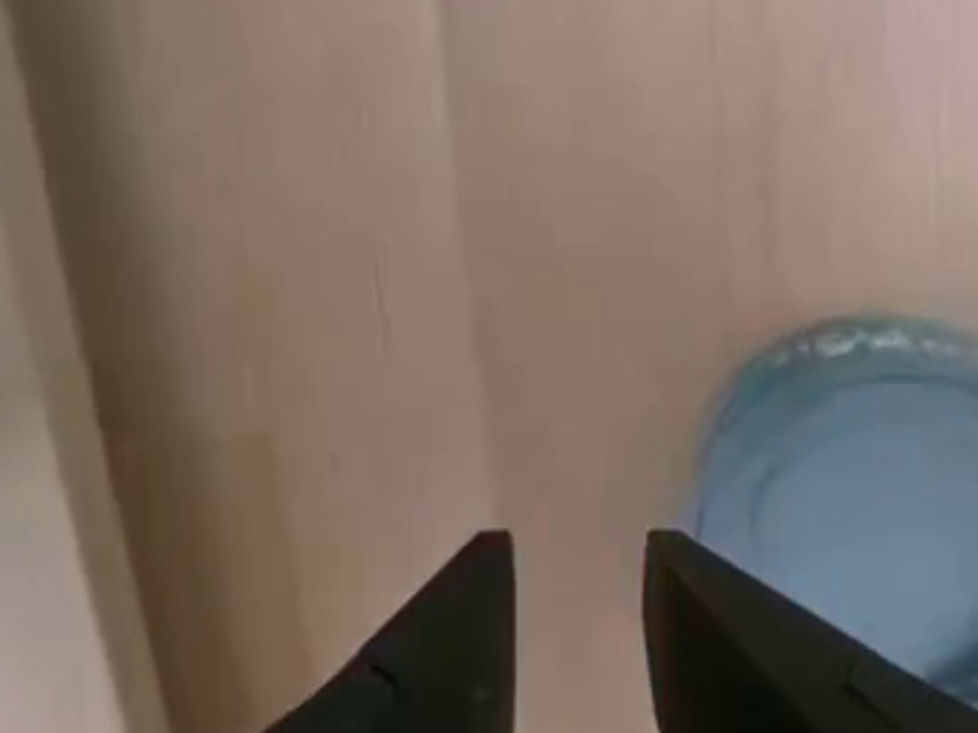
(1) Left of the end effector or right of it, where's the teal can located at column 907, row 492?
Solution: right
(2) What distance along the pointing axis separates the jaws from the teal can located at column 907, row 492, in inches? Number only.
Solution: 1.3
